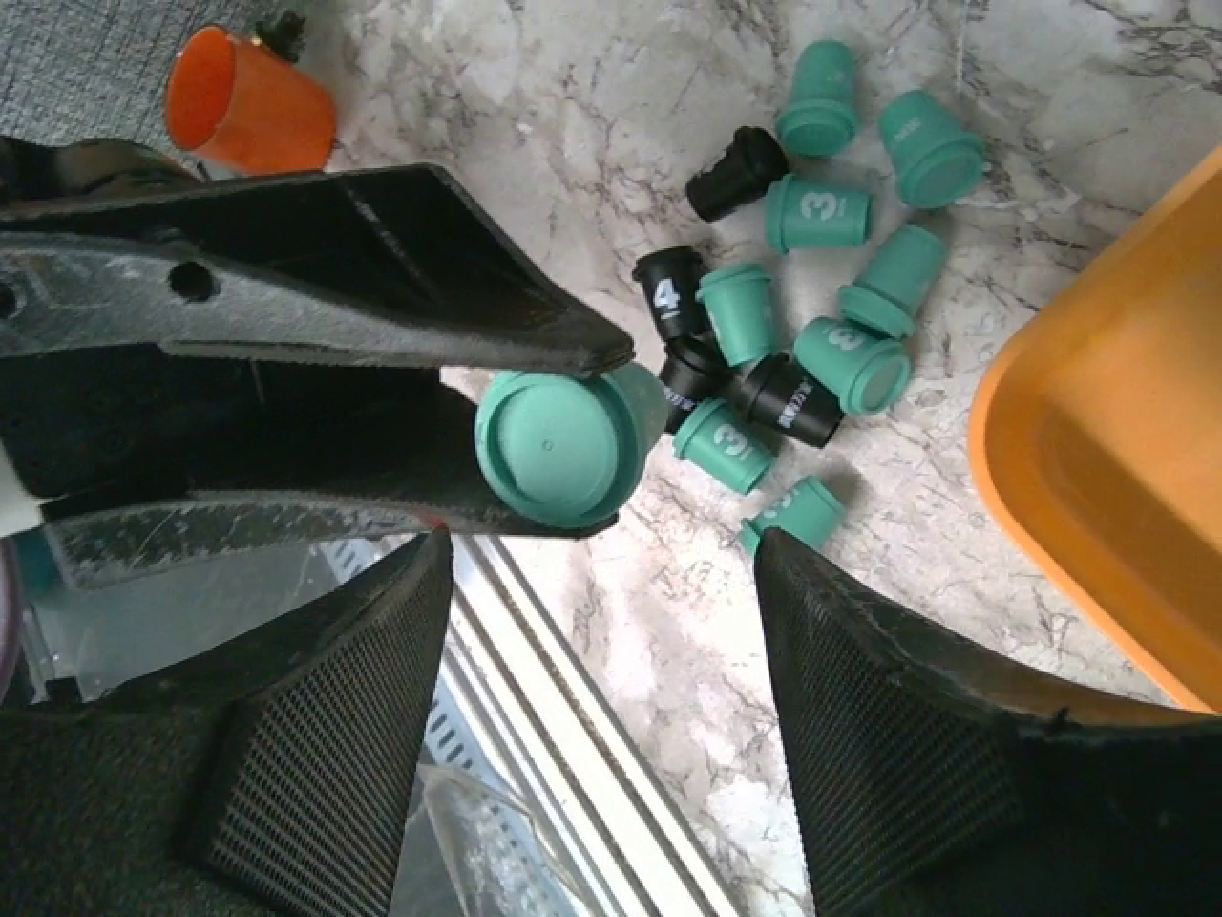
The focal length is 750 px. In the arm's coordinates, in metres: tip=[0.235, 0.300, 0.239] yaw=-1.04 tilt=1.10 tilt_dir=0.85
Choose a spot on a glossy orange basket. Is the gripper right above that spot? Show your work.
Glossy orange basket: pixel (1096, 411)
Going straight down, the gripper lands at: (867, 558)
Gap right in the image ~ 0.093 m
Gap up in the image ~ 0.056 m
Image right, in the arm's axes = (cos(yaw), sin(yaw)) = (cos(-1.04), sin(-1.04)) = (0.506, -0.862)
Image up, in the arm's axes = (-sin(yaw), cos(yaw)) = (0.862, 0.506)
Move = gap right * image right + gap up * image up = 0.093 * (0.506, -0.862) + 0.056 * (0.862, 0.506) = (0.095, -0.052) m
Target = tip + move = (0.235, 0.300) + (0.095, -0.052) = (0.330, 0.248) m
Length of the move = sqrt(0.095**2 + (-0.052)**2) = 0.108 m
Lined up (within 0.02 m)? 0.108 >= 0.02, so no
